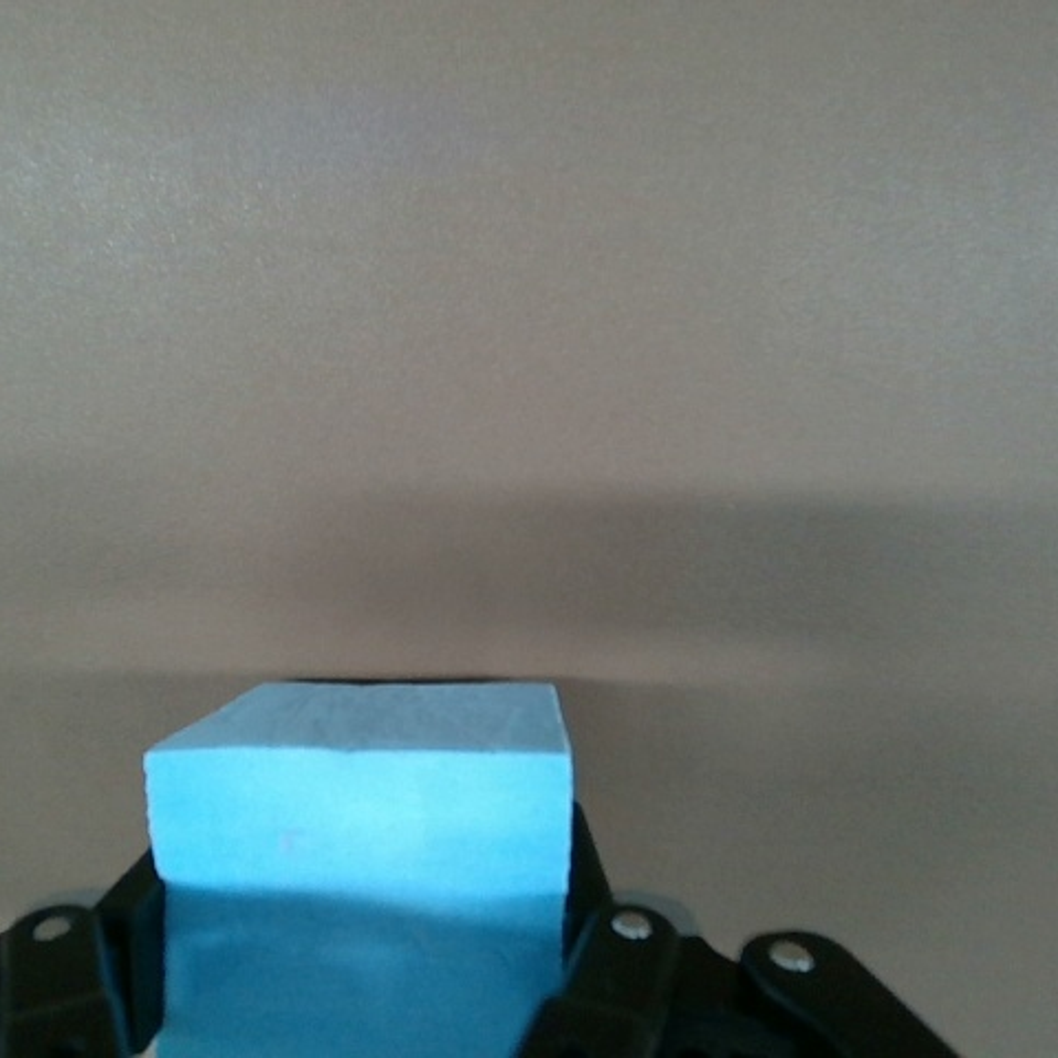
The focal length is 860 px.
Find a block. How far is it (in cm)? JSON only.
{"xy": [362, 838], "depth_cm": 12.1}
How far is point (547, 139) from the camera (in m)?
0.164
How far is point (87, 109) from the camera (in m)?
0.163
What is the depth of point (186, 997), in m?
0.123
